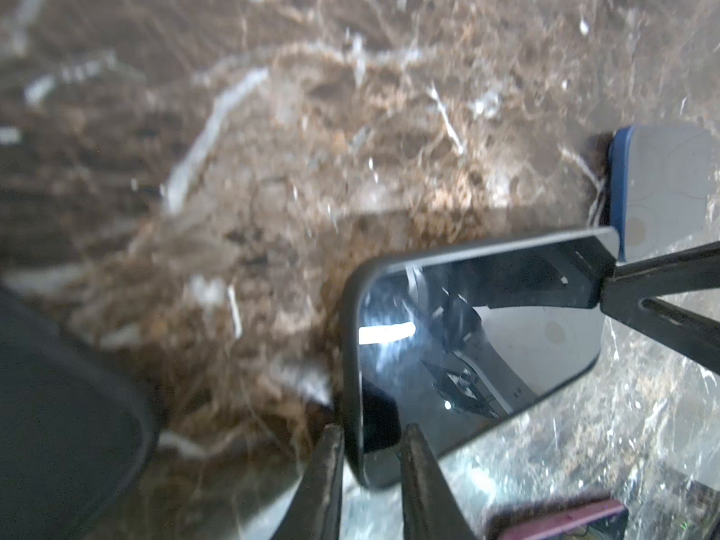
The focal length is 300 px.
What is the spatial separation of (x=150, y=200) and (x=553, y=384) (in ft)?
0.55

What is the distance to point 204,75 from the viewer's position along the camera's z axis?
0.244ft

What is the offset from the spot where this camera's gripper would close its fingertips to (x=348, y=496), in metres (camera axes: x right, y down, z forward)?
(-0.007, 0.022, 0.010)

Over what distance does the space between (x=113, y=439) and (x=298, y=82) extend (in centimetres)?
9.3

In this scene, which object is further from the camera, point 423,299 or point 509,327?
point 509,327

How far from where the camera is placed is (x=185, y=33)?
7.2cm

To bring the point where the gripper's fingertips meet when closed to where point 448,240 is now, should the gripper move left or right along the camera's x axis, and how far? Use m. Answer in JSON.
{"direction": "right", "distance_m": 0.031}

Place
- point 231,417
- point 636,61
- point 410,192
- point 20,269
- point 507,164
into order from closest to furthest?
point 20,269 → point 231,417 → point 410,192 → point 507,164 → point 636,61

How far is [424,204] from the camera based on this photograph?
108 mm

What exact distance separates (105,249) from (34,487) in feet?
0.15

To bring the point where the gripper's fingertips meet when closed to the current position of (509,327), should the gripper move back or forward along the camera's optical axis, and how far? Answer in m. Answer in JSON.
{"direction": "forward", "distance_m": 0.023}

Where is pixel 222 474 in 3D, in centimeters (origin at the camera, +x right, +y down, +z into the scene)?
(-3.7, 5.2, 8.5)

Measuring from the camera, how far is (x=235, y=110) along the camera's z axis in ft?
0.26

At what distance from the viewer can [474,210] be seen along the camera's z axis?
0.393 feet

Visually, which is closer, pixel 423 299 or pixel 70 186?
pixel 70 186

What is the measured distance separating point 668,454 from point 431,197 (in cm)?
33.7

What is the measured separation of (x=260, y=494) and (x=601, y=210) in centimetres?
20.5

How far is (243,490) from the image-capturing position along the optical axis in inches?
3.45

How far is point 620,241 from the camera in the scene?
163 millimetres

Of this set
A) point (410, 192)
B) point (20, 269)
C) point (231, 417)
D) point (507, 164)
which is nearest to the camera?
point (20, 269)

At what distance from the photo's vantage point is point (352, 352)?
0.09 metres

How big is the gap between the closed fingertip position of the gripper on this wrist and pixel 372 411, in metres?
0.01

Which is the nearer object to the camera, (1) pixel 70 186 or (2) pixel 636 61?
(1) pixel 70 186

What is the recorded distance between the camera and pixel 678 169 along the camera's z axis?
190 mm

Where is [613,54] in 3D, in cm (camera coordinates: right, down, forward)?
(13.8, -10.9, 15.8)

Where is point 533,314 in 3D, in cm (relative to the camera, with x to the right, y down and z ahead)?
(7.3, 1.7, 12.3)

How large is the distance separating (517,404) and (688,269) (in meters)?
0.09
